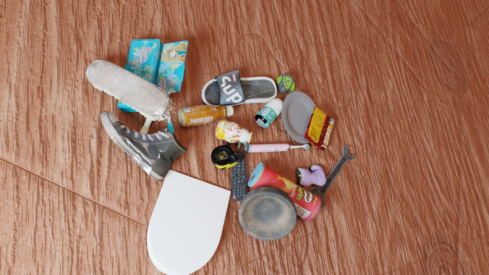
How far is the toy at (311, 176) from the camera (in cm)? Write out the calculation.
Opposite edges: (297, 175), (325, 175)
Actual size across the view ~ 9.0 cm
Size in the image = 325 - 297 = 28 px
Focal length ~ 350 px
Depth = focal length * actual size / size in the image = 350 * 9.0 / 28 = 112.5 cm
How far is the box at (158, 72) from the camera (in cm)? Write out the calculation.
Opposite edges: (135, 39), (135, 111)
Actual size across the view ~ 20.8 cm
Size in the image = 111 - 39 = 72 px
Depth = focal length * actual size / size in the image = 350 * 20.8 / 72 = 101.1 cm
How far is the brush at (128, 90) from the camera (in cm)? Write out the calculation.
Opposite edges: (88, 65), (169, 112)
Actual size across the view ~ 25.1 cm
Size in the image = sqrt((169 - 88)**2 + (112 - 65)**2) = 94 px
Depth = focal length * actual size / size in the image = 350 * 25.1 / 94 = 93.5 cm
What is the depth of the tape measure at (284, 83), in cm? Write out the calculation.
Opposite edges: (284, 73), (287, 92)
Actual size across the view ~ 6.5 cm
Size in the image = sqrt((287 - 284)**2 + (92 - 73)**2) = 19 px
Depth = focal length * actual size / size in the image = 350 * 6.5 / 19 = 119.7 cm
